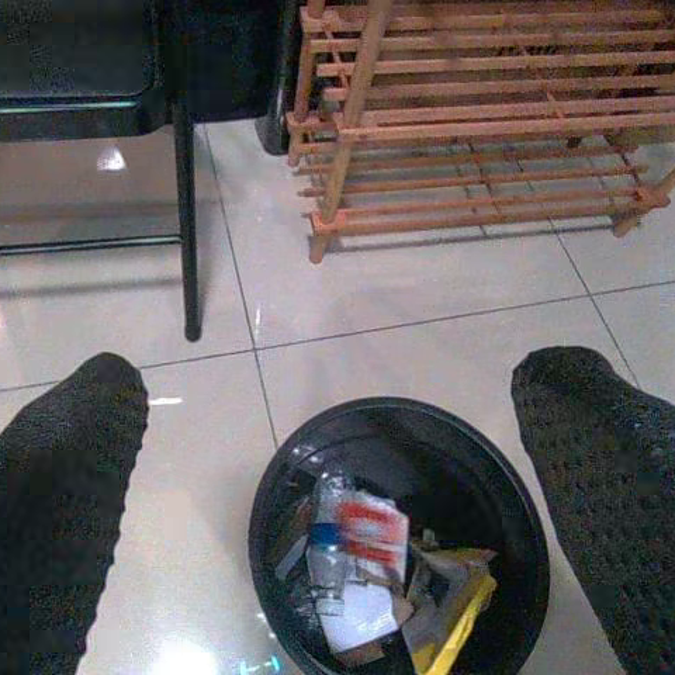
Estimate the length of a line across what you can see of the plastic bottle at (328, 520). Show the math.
True size ≈ 14.9 cm
Edge pixels: (323, 613), (332, 471)
Apparent size = √((332 − 323)² + (613 − 471)²) = 142 px
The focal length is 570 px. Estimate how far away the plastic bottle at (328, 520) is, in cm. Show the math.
Distance = focal length × true size / apparent size = 570 × 14.9 / 142 = 59.8 cm
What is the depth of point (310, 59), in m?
0.788
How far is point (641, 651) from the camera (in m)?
0.068
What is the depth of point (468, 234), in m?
0.951
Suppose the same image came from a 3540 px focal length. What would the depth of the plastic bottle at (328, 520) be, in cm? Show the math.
Distance = focal length × true size / apparent size = 3540 × 14.9 / 142 = 371.5 cm
